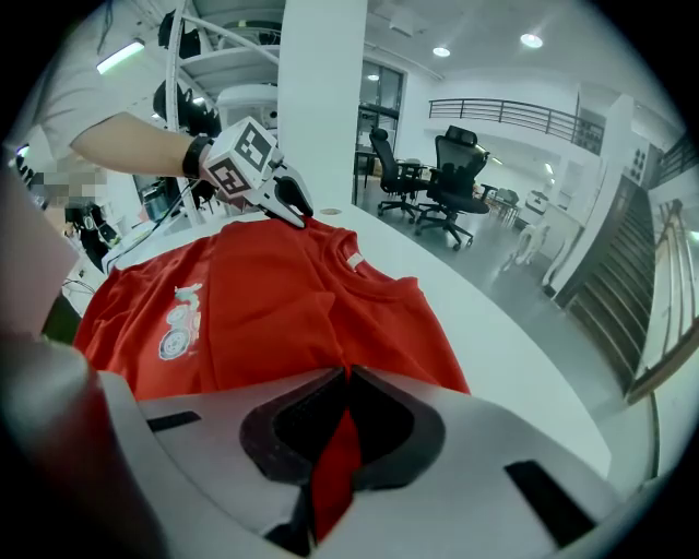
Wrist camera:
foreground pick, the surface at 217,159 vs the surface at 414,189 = The surface at 217,159
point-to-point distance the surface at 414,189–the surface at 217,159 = 205.4 cm
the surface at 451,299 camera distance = 19.1 cm
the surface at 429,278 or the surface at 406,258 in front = The surface at 429,278
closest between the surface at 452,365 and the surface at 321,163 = The surface at 452,365
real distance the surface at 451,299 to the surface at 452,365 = 10.1 cm
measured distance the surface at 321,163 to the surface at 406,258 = 48.1 cm
